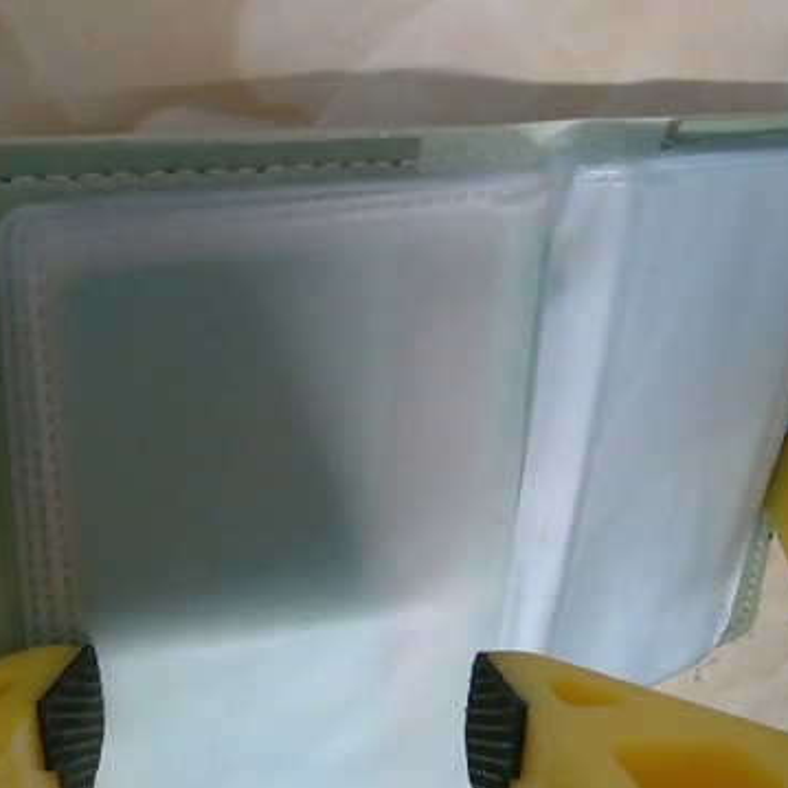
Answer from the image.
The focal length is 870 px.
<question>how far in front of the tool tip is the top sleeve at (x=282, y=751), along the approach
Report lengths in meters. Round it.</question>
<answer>0.01 meters.</answer>
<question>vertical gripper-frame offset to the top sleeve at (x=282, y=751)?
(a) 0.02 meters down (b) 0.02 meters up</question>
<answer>a</answer>
